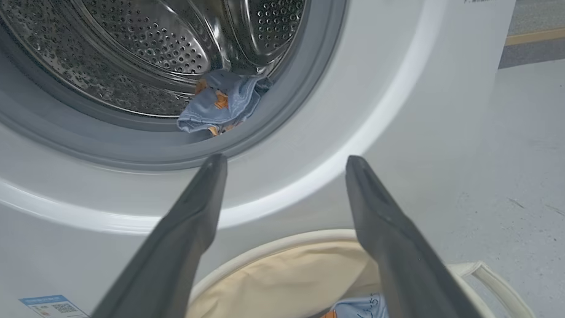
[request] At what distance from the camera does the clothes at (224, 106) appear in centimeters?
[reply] 33.4
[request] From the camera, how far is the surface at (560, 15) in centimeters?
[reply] 100.0
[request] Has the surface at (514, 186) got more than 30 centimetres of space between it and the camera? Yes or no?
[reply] Yes.
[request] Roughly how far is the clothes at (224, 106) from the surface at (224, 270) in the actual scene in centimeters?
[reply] 18.2
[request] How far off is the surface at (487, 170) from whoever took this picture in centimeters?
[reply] 67.2
